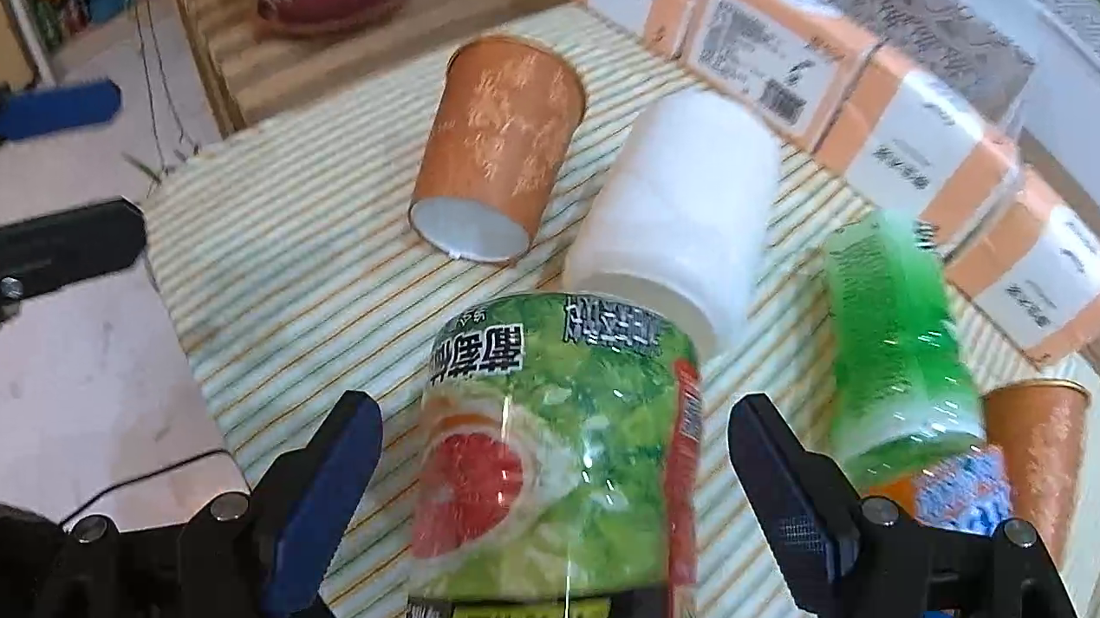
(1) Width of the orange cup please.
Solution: 5.7 centimeters
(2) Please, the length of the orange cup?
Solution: 10.1 centimeters
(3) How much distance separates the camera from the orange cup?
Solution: 20.7 centimeters
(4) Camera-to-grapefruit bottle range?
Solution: 10.6 centimeters
